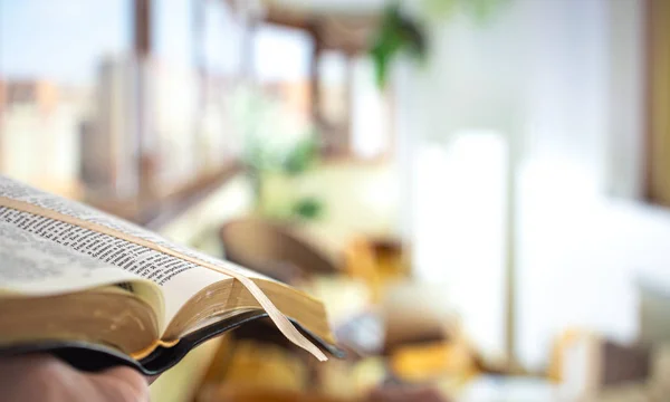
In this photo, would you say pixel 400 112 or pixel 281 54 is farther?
pixel 281 54

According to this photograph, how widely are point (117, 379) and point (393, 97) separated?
7.31 m

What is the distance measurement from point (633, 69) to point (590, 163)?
37 cm

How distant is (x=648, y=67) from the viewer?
1968mm

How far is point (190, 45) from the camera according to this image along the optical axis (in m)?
3.64

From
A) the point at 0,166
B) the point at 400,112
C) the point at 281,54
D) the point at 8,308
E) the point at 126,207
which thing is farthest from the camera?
the point at 281,54

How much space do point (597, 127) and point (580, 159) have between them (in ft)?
0.52

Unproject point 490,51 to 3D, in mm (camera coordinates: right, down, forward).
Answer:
(751, -719, 3379)

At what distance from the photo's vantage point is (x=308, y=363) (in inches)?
128

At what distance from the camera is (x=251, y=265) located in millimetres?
3004

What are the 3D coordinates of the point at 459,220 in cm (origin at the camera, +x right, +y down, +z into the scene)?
(69, 11, 386)

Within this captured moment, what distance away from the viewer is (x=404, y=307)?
3.43 metres

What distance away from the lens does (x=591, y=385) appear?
175cm

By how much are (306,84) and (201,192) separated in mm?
3845

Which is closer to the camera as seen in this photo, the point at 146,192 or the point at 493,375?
the point at 146,192

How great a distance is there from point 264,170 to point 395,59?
168 centimetres

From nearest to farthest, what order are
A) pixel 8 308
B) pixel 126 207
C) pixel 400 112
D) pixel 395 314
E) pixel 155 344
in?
1. pixel 8 308
2. pixel 155 344
3. pixel 126 207
4. pixel 395 314
5. pixel 400 112

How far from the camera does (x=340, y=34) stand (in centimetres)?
736

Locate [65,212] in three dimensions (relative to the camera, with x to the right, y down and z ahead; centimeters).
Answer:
(-14, 1, 37)

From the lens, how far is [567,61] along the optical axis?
2445mm

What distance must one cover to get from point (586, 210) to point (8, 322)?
7.52ft

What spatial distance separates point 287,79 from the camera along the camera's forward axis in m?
7.33

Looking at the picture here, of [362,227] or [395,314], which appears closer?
[395,314]
